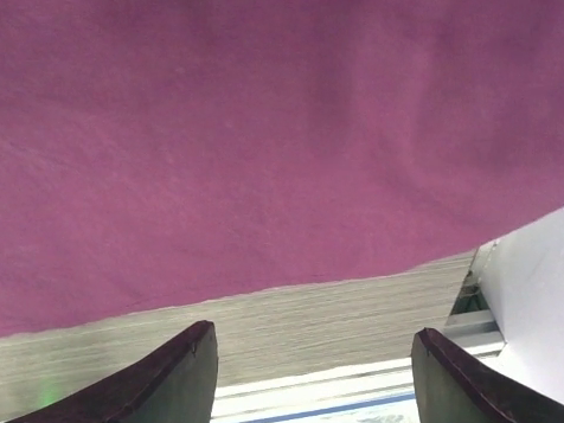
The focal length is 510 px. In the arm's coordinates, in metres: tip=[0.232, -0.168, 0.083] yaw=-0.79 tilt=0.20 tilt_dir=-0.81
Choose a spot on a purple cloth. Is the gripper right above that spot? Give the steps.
Purple cloth: pixel (117, 151)
Spot straight below the gripper: (274, 175)
Offset right in the image ≈ -0.052 m
Offset up in the image ≈ 0.020 m
Image right, in the arm's axes = (cos(yaw), sin(yaw)) = (cos(-0.79), sin(-0.79)) = (0.704, -0.710)
Image up, in the arm's axes = (-sin(yaw), cos(yaw)) = (0.710, 0.704)
Move = offset right × image right + offset up × image up = -0.052 × (0.704, -0.710) + 0.020 × (0.710, 0.704) = (-0.022, 0.051) m
Goal = tip + move = (0.232, -0.168) + (-0.022, 0.051) = (0.210, -0.117) m
Distance to move = √((-0.022)² + 0.051²) = 0.056 m
Lined up (within 0.02 m)? 0.056 ≥ 0.02, so no
